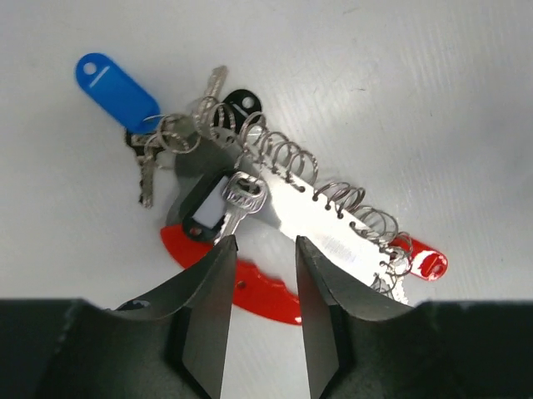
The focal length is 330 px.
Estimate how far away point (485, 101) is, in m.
0.207
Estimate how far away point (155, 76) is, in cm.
17.5
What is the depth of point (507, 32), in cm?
20.0
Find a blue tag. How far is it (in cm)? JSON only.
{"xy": [108, 85], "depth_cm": 17.0}
